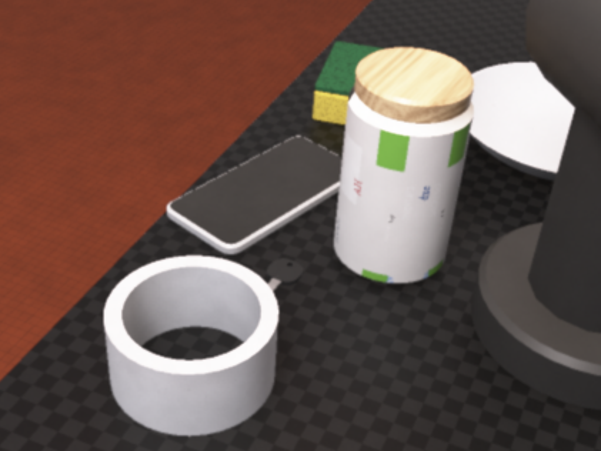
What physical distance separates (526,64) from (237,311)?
39.7 centimetres

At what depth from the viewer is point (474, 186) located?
69.6 centimetres

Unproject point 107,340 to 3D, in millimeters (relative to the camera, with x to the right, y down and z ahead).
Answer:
(-102, 61, 485)

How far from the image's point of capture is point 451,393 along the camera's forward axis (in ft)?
1.721

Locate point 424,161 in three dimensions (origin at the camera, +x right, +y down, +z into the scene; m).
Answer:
(0.073, -0.037, 0.534)

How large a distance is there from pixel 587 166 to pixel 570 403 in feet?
0.459

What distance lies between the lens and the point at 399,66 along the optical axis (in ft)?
1.795

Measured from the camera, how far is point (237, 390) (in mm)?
481

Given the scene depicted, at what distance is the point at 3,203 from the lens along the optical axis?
1.765 m

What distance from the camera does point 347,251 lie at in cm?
59.5

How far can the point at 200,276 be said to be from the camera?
0.533 metres

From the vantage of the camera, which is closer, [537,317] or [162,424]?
[162,424]

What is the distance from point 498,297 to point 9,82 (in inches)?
71.78

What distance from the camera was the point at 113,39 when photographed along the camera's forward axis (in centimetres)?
234.2

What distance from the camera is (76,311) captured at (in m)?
0.562

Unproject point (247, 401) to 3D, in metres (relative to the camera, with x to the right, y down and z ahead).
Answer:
(-0.029, 0.096, 0.493)

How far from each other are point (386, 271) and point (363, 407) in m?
0.106

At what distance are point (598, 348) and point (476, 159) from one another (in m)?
0.251

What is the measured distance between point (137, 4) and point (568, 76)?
219.8 cm
